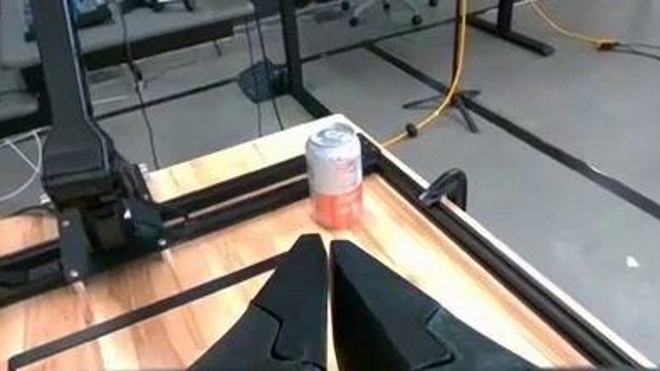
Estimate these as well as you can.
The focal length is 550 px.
Q: Which lies at a shorter distance from the camera: point (412, 116) or point (177, 198)?
A: point (177, 198)
Q: Which one is closer to the lens, point (288, 230) or point (172, 7), in this image?
A: point (288, 230)
Q: the depth at point (314, 259)?
A: 3.6 inches
Q: How far from the camera would you say point (412, 98) is?
A: 110.7 inches
